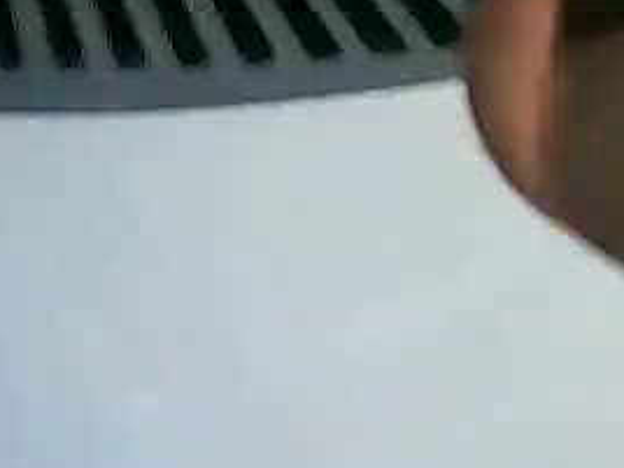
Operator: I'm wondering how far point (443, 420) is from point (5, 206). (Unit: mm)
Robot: 99 mm.
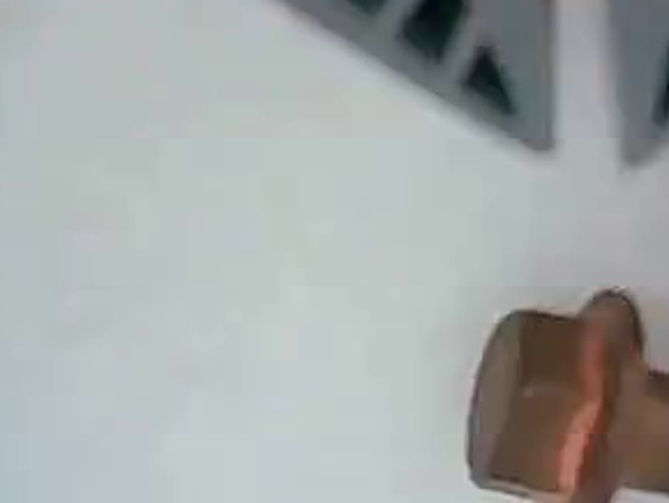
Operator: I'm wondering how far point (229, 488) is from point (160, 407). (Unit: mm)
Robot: 19 mm.
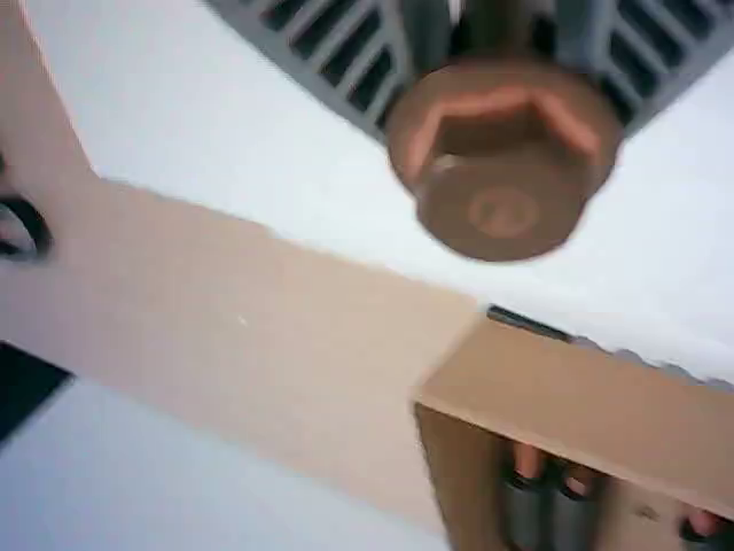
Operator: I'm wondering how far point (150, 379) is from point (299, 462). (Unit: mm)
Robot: 84 mm.
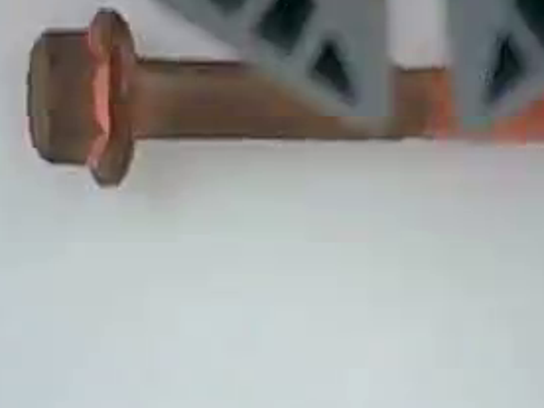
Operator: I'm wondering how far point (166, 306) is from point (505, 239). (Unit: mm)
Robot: 84 mm.
